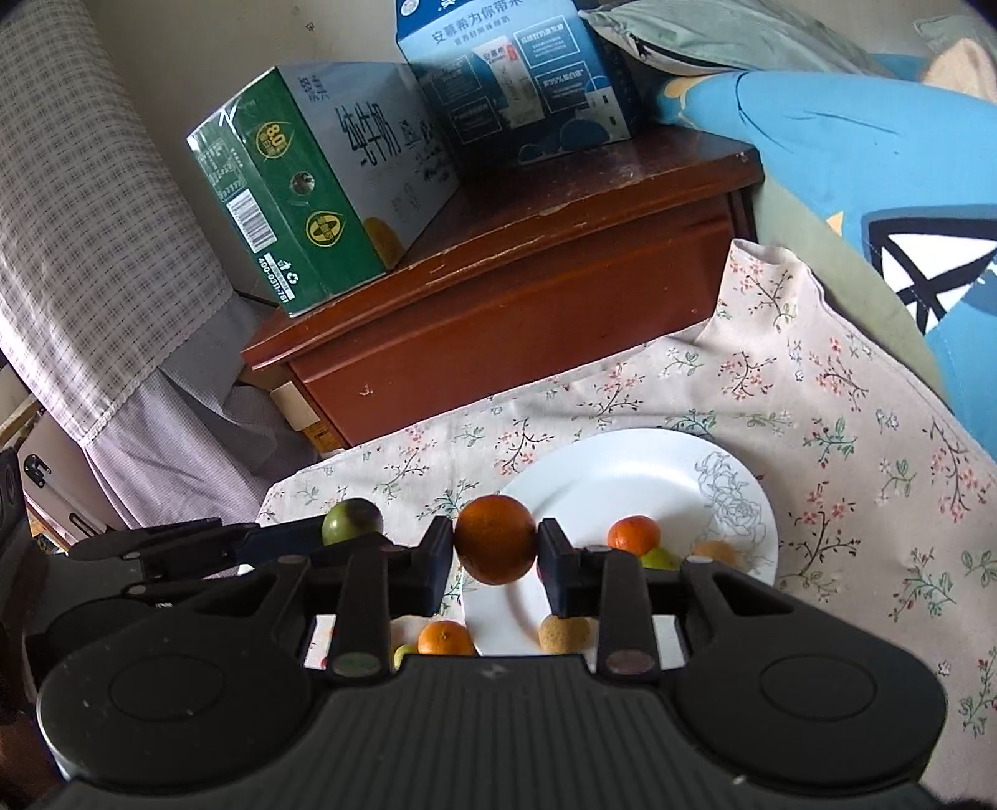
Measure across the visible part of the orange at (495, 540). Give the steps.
Real size ≈ 2.9 cm
Edge pixels: (495, 495), (495, 584)
Apparent size = 584 - 495 = 89 px
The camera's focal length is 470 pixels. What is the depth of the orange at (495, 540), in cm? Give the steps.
Distance from the camera = focal length × real size / apparent size = 470 × 2.9 / 89 = 15.3 cm
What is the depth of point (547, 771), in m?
0.039
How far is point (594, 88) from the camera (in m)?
0.410
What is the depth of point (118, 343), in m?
0.471
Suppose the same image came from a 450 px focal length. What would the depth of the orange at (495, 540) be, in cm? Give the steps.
Distance from the camera = focal length × real size / apparent size = 450 × 2.9 / 89 = 14.7 cm
